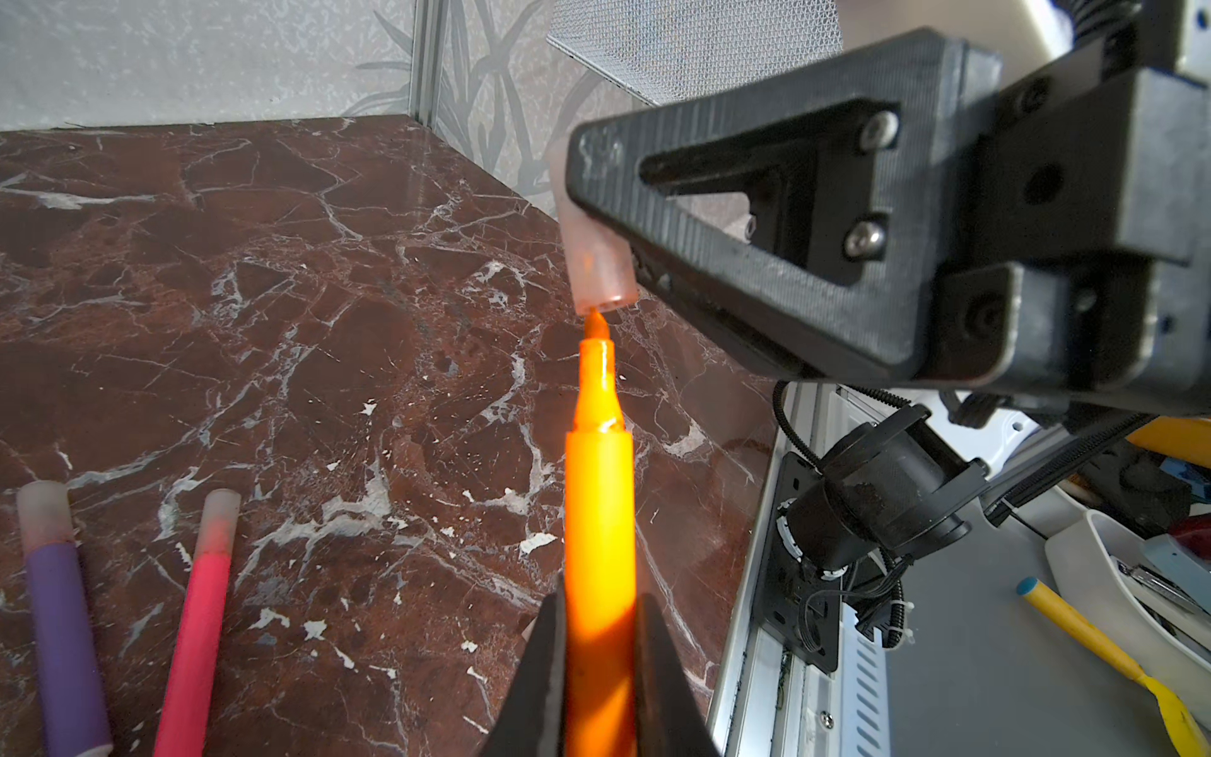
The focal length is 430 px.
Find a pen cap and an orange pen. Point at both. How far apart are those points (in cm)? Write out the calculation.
Pen cap: at (221, 511), depth ≈ 23.3 cm
Orange pen: at (599, 500), depth ≈ 8.8 cm
Gap across the image ≈ 21.4 cm
Depth gap = 23.3 - 8.8 = 14.5 cm
Straight-line distance = √(gap across the image² + depth gap²) = √(21.4² + 14.5²) = 25.8 cm
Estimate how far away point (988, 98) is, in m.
0.087
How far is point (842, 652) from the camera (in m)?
0.338
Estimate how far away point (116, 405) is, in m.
0.258
